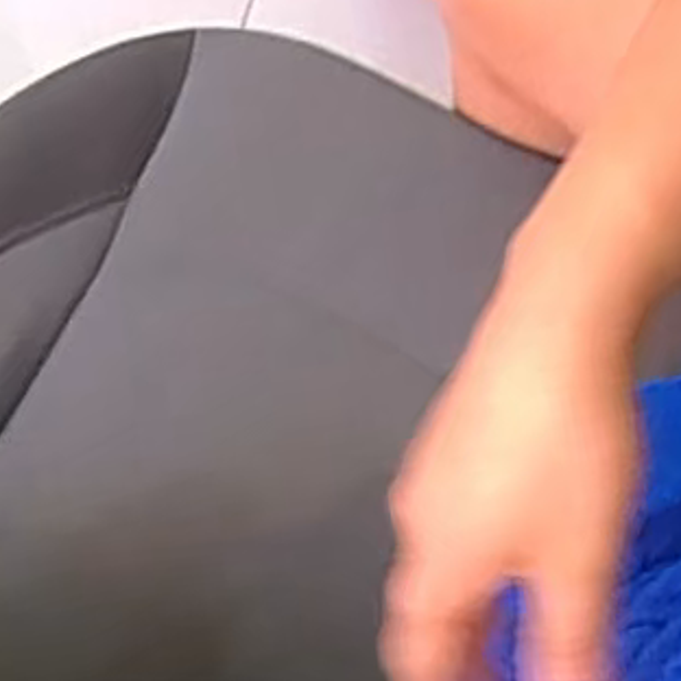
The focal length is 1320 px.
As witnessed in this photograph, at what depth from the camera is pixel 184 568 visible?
0.593 m

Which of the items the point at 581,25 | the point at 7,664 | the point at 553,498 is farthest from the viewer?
the point at 7,664

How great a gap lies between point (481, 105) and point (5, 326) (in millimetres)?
239

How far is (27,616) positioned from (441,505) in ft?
0.819

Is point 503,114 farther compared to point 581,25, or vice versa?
point 503,114

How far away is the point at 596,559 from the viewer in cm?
40.5

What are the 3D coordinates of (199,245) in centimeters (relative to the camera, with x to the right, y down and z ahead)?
(-6.4, -4.3, 61.4)

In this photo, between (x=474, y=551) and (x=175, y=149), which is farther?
(x=175, y=149)

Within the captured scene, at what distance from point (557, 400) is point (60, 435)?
0.908 feet

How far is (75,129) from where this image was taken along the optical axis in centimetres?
63.6

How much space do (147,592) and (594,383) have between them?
274 mm

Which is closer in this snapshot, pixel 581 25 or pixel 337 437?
pixel 581 25

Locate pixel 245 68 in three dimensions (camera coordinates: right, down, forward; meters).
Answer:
(-0.046, -0.133, 0.661)

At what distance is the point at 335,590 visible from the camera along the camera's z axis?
1.923 feet

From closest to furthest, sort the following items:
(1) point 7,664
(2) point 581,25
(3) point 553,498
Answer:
(3) point 553,498
(2) point 581,25
(1) point 7,664

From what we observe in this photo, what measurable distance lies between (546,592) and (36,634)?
27.0cm

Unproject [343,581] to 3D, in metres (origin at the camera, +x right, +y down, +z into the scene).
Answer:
(0.002, 0.108, 0.587)

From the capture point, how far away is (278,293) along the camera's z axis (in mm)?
607

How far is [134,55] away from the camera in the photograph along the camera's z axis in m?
0.653

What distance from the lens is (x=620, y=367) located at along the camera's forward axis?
39.5 cm

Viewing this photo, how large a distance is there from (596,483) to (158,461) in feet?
0.839

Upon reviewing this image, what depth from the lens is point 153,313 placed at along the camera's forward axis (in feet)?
1.972

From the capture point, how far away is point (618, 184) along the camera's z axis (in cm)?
38.6
